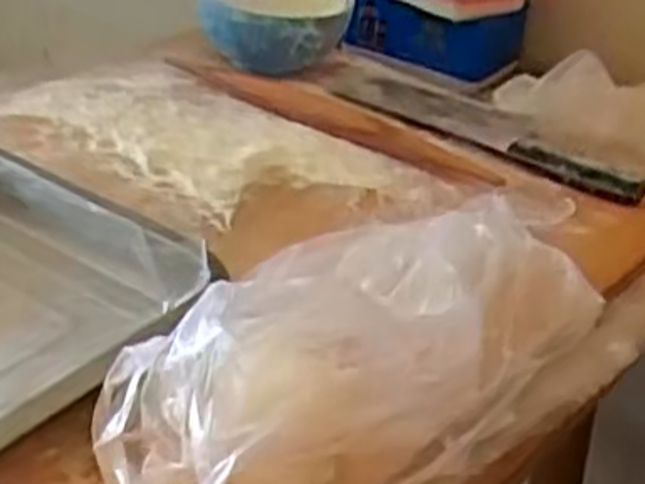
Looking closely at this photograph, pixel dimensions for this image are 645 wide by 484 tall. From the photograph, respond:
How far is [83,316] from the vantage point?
560 mm

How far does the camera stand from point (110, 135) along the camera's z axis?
78.7 centimetres

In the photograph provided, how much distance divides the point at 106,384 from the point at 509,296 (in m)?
0.258

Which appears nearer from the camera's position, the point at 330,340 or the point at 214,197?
the point at 330,340

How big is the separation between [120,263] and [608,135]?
0.451 metres

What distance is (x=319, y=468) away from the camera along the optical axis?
466 millimetres

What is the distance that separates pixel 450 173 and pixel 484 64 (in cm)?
20.7

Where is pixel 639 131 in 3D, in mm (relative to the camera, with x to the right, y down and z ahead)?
(261, -89, 858)

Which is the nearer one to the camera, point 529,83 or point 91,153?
point 91,153

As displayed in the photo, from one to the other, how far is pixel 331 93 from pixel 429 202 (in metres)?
0.183

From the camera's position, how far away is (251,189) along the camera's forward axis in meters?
0.723

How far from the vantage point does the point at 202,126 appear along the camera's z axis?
814 mm

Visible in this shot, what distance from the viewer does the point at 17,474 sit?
0.453 metres

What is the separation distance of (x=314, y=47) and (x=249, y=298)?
45.6 cm

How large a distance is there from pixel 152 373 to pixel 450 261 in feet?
0.633

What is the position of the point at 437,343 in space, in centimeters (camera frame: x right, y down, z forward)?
(5.9, 5.3, 51.3)

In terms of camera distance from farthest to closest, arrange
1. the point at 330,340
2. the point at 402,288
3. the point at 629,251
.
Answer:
the point at 629,251, the point at 402,288, the point at 330,340

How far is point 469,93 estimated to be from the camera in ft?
3.135

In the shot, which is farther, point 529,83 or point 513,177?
point 529,83

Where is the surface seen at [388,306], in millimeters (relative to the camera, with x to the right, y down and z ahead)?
(35, 36, 535)

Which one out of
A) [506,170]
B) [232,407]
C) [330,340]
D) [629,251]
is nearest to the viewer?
[232,407]

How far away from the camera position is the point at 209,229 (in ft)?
2.269

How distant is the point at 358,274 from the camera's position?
0.577 meters
